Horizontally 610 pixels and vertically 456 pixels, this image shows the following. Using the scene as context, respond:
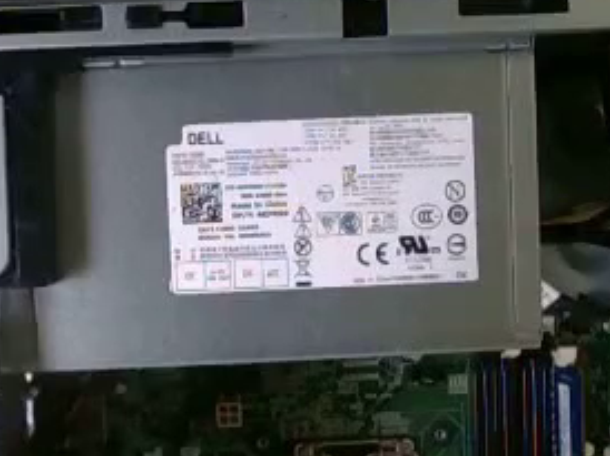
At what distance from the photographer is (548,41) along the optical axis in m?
0.232

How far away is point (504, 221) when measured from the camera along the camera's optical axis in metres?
0.231

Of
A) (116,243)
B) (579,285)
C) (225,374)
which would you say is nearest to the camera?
(116,243)

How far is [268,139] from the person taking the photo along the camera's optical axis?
22.3cm

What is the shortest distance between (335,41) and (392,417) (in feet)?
0.665

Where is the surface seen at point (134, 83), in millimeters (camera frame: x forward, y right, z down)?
(218, -43, -36)

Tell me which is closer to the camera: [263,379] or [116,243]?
[116,243]

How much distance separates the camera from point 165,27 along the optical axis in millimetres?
210

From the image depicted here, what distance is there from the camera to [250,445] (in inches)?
14.42

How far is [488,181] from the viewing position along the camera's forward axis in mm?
230

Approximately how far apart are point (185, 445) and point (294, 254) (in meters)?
0.168

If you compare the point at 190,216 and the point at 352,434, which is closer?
the point at 190,216

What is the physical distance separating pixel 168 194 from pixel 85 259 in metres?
0.026

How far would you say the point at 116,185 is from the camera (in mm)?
218

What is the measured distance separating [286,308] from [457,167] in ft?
0.183

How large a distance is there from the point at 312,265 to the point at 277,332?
19 millimetres

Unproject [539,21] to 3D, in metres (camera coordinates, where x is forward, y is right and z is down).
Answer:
(0.222, 0.056, -0.050)

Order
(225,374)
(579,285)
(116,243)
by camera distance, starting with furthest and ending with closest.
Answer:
1. (579,285)
2. (225,374)
3. (116,243)

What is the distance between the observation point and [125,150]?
0.218 metres

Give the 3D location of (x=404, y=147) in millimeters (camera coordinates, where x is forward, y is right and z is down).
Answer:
(227, 24, -20)

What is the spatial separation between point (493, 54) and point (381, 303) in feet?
0.226

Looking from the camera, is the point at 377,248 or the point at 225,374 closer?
the point at 377,248

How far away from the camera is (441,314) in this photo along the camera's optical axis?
0.752 ft
